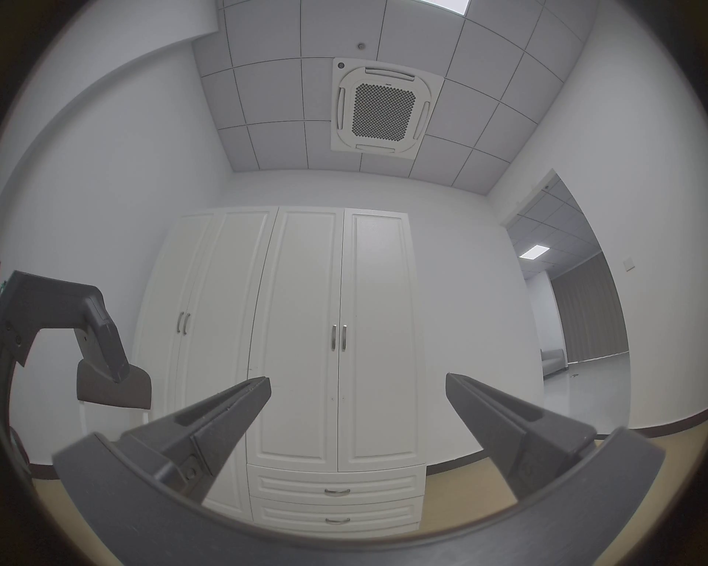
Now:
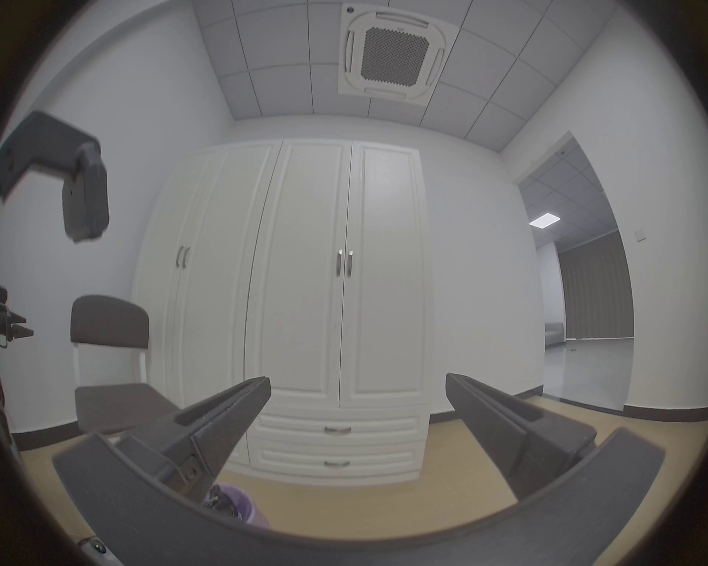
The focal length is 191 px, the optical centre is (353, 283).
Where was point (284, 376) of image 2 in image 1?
[285, 444]
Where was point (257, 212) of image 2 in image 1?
[254, 283]
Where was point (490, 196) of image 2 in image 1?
[479, 243]
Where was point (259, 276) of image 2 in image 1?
[258, 349]
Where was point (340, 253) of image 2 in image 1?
[335, 325]
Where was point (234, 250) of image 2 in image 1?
[233, 321]
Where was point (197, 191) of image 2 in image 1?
[196, 256]
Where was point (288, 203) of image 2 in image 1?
[284, 276]
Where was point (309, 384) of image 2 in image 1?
[309, 451]
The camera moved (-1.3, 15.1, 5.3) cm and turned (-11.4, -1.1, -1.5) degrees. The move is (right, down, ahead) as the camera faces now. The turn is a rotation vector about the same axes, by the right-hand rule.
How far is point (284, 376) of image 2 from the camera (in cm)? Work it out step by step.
Same point in image 1: (285, 444)
Lens distortion: too large to triangulate
Depth by eye ≈ 69.6 cm
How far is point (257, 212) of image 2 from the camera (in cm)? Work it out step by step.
Same point in image 1: (254, 283)
Lens distortion: too large to triangulate
Depth by eye ≈ 80.8 cm
